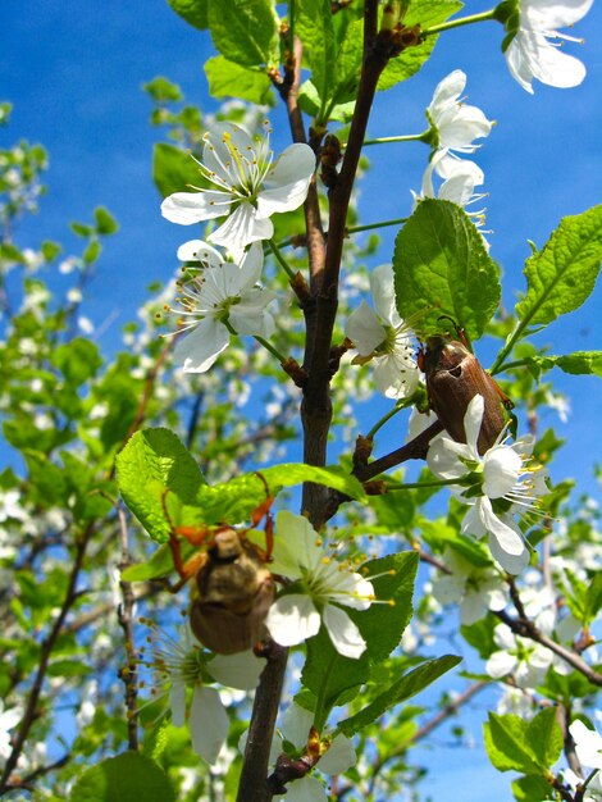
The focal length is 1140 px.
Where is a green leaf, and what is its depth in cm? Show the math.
Pixel: (445, 269)
Edges: (419, 203), (471, 338)
Apparent span = sqrt((471 - 419)^2 + (338 - 203)^2) = 145 px
True span ≈ 2.4 cm
Distance = focal length * true span / apparent span = 1140 * 2.4 / 145 = 18.9 cm
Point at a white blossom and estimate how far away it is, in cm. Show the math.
Pixel: (491, 486)
Edges: (466, 409), (523, 568)
Apparent span = sqrt((523 - 466)^2 + (568 - 409)^2) = 169 px
True span ≈ 2.8 cm
Distance = focal length * true span / apparent span = 1140 * 2.8 / 169 = 18.9 cm
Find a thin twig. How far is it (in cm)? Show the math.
Pixel: (127, 632)
Edges: (119, 506), (135, 750)
Apparent span = sqrt((135 - 119)^2 + (750 - 506)^2) = 245 px
True span ≈ 5.8 cm
Distance = focal length * true span / apparent span = 1140 * 5.8 / 245 = 27.0 cm
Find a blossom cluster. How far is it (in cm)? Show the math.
Pixel: (241, 233)
Edges: (200, 372), (267, 126)
Apparent span = sqrt((267 - 200)^2 + (372 - 126)^2) = 255 px
True span ≈ 4.8 cm
Distance = focal length * true span / apparent span = 1140 * 4.8 / 255 = 21.5 cm
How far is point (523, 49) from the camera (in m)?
0.204
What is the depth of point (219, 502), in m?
0.157
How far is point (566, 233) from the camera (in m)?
0.203
